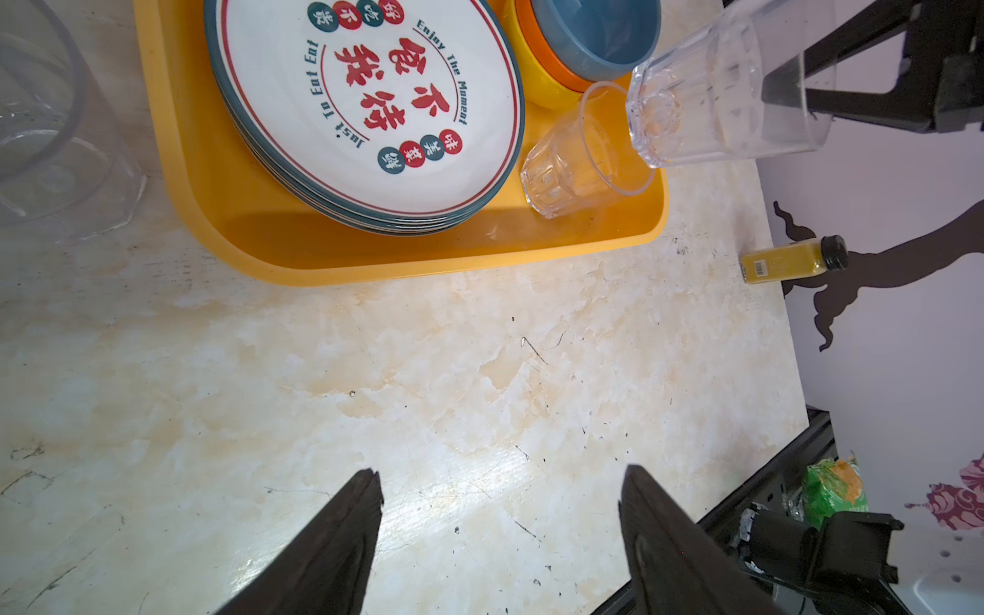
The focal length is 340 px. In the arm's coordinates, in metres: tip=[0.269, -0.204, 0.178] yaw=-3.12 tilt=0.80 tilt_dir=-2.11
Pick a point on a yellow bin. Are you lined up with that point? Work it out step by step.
Yellow bin: pixel (258, 219)
Spot straight below the gripper: (375, 414)
Offset right in the image ≈ -0.079 m
Offset up in the image ≈ 0.116 m
Image right, in the arm's axes = (cos(yaw), sin(yaw)) = (cos(-3.12), sin(-3.12)) = (-1.000, -0.022)
Image up, in the arm's axes = (-sin(yaw), cos(yaw)) = (0.022, -1.000)
Move = offset right · image right + offset up · image up = -0.079 · (-1.000, -0.022) + 0.116 · (0.022, -1.000) = (0.082, -0.114) m
Target = tip + move = (0.269, -0.204) + (0.082, -0.114) = (0.351, -0.318) m
Distance to move = √(0.082² + (-0.114)²) = 0.140 m
Lined up (within 0.02 m)? 0.140 ≥ 0.02, so no
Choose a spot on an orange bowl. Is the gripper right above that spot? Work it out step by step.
Orange bowl: pixel (555, 67)
Spot straight below the gripper: (375, 414)
Offset right in the image ≈ 0.106 m
Offset up in the image ≈ 0.243 m
Image right, in the arm's axes = (cos(yaw), sin(yaw)) = (cos(-3.12), sin(-3.12)) = (-1.000, -0.022)
Image up, in the arm's axes = (-sin(yaw), cos(yaw)) = (0.022, -1.000)
Move = offset right · image right + offset up · image up = 0.106 · (-1.000, -0.022) + 0.243 · (0.022, -1.000) = (-0.101, -0.245) m
Target = tip + move = (0.269, -0.204) + (-0.101, -0.245) = (0.168, -0.449) m
Distance to move = √((-0.101)² + (-0.245)²) = 0.265 m
Lined up (within 0.02 m)? 0.265 ≥ 0.02, so no
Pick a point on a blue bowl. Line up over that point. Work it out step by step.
Blue bowl: pixel (602, 35)
Spot straight below the gripper: (375, 414)
Offset right in the image ≈ 0.160 m
Offset up in the image ≈ 0.296 m
Image right, in the arm's axes = (cos(yaw), sin(yaw)) = (cos(-3.12), sin(-3.12)) = (-1.000, -0.022)
Image up, in the arm's axes = (-sin(yaw), cos(yaw)) = (0.022, -1.000)
Move = offset right · image right + offset up · image up = 0.160 · (-1.000, -0.022) + 0.296 · (0.022, -1.000) = (-0.153, -0.300) m
Target = tip + move = (0.269, -0.204) + (-0.153, -0.300) = (0.116, -0.504) m
Distance to move = √((-0.153)² + (-0.300)²) = 0.337 m
Lined up before the move (within 0.02 m)? 0.337 ≥ 0.02, so no
